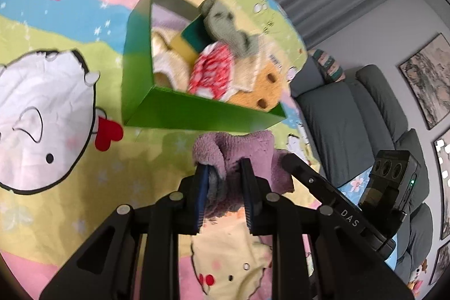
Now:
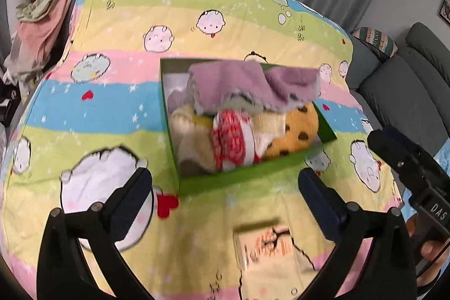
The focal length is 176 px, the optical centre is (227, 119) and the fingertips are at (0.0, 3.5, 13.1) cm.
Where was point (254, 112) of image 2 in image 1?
[240, 59]
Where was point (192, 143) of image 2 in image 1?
[170, 61]
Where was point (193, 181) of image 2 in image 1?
[167, 93]
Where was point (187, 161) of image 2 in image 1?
[163, 74]
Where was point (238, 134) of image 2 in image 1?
[229, 68]
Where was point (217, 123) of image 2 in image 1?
[209, 50]
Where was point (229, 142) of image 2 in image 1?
[218, 72]
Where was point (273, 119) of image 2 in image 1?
[248, 74]
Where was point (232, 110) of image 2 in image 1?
[229, 46]
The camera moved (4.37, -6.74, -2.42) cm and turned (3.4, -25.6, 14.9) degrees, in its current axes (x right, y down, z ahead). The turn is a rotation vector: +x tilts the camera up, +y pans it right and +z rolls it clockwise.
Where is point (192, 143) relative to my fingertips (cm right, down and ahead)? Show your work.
Same point in image 1: (170, 61)
Lens distortion: small
Corrected for the turn = (170, 61) rotated by (-3.4, 25.6, -14.9) degrees = (239, 81)
Parallax in y = 81 - 143 = -62 px
Pixels from centre = 81 - 119 = -38 px
Depth = (focal length * move down - pixels from centre * move ahead) / parallax = (176 * (-6.74) - (-38) * (-2.42)) / (-62) = (-1186.24 - 91.96) / (-62) = -1278.2 / (-62) = 20.6 cm
Right of the camera = (x - centre x) * depth / focal length = (192 - 227) * 20.6 / 176 = -4.1 cm
Down from the camera = (y - centre y) * depth / focal length = (143 - 119) * 20.6 / 176 = 2.8 cm
Offset = (right, down, depth) - fingertips = (-4.1, 2.8, 20.6) - (0.0, 3.5, 13.1) = (-4.1, -0.7, 7.5) cm
Would the fingertips close on that exact spot? no
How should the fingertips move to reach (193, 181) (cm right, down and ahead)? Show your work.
Same point in image 1: (167, 93)
Lens distortion: small
Corrected for the turn = (167, 93) rotated by (-3.4, 25.6, -14.9) degrees = (244, 110)
Parallax in y = 110 - 181 = -71 px
Pixels from centre = 110 - 119 = -9 px
Depth = (focal length * move down - pixels from centre * move ahead) / parallax = (176 * (-6.74) - (-9) * (-2.42)) / (-71) = (-1186.24 - 21.78) / (-71) = -1208.02 / (-71) = 17.0 cm
Right of the camera: about -3.4 cm
Down from the camera: about 6.4 cm
Offset = (right, down, depth) - fingertips = (-3.4, 6.4, 17.0) - (0.0, 3.5, 13.1) = (-3.4, 2.9, 3.9) cm
Would the fingertips close on that exact spot? no
